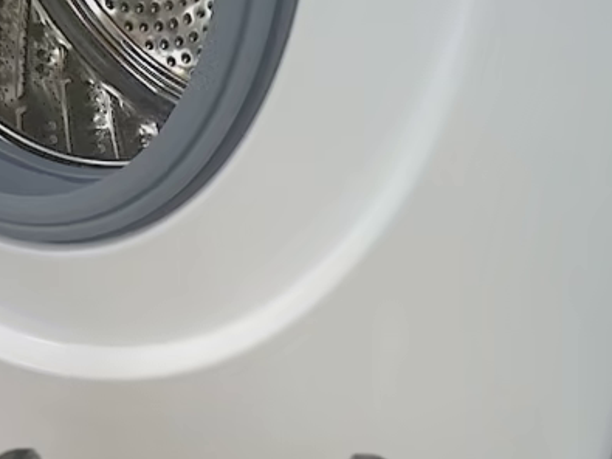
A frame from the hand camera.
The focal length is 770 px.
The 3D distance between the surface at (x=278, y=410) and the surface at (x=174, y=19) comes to 42 cm.
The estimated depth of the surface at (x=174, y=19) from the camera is 68 cm.
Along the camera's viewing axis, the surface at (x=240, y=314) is 37 cm out.
